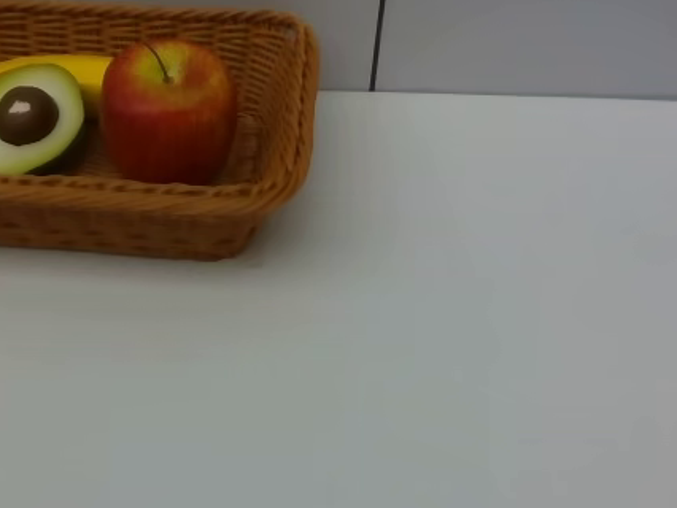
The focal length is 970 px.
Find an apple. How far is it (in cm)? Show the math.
Location: (167, 88)
Edge pixels: (102, 108), (235, 113)
Size in pixels = √((235 - 102)² + (113 - 108)²) = 133 px
Physical size ≈ 7.7 cm
Distance = focal length × physical size / size in pixels = 970 × 7.7 / 133 = 56.2 cm
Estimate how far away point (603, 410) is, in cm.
50.6
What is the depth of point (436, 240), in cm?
59.3
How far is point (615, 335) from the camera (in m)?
0.543
